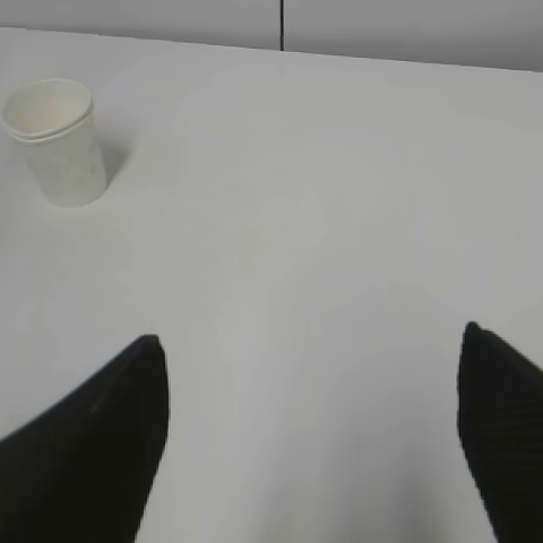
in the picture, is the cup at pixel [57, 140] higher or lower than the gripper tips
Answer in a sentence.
In the picture, the cup at pixel [57, 140] appears higher than the gripper tips.
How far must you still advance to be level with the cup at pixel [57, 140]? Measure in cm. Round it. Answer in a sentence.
Along the gripper's pointing direction, the cup at pixel [57, 140] lies ahead of the fingertips by 34 centimeters.
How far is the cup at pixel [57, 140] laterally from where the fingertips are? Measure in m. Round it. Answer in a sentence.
The off-center distance of the cup at pixel [57, 140] from the gripper centerline is 0.19 meters left.
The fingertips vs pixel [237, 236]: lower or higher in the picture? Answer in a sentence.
The fingertips are lower in the picture.
